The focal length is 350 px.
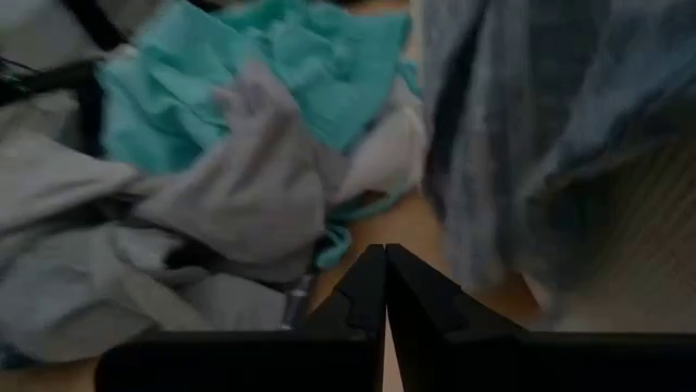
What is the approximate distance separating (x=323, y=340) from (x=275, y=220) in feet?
0.716

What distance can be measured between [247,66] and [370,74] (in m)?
0.128

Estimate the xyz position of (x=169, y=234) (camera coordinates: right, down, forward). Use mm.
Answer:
(-121, 25, 234)

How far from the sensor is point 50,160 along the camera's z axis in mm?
247

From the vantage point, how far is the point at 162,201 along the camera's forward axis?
232 millimetres

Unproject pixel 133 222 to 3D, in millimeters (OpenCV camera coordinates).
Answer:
(-147, 17, 236)

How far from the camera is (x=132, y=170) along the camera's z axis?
239 mm

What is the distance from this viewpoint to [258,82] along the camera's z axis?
241 mm

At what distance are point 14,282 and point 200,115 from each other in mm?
150

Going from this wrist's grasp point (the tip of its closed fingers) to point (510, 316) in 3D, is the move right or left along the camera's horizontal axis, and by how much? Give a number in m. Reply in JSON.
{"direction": "right", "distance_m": 0.094}

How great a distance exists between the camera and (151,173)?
25.8 centimetres

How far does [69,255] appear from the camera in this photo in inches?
8.29

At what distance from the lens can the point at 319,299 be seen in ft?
0.855

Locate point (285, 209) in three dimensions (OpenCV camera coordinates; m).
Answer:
(-0.046, 0.008, 0.246)

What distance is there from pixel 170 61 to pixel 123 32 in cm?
49.7

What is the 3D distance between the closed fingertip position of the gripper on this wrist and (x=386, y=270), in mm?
22

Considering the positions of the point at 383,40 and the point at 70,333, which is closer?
the point at 70,333

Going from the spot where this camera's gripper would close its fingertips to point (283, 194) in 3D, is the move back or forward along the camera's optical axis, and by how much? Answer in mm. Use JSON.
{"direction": "forward", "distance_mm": 133}

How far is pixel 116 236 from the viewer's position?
22.7 centimetres

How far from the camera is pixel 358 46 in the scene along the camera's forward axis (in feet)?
1.171

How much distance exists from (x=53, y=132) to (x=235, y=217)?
0.221 meters

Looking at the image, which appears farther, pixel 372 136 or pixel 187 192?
pixel 372 136

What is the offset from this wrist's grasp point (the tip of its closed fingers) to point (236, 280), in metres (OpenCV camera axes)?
(-0.088, 0.037, 0.127)
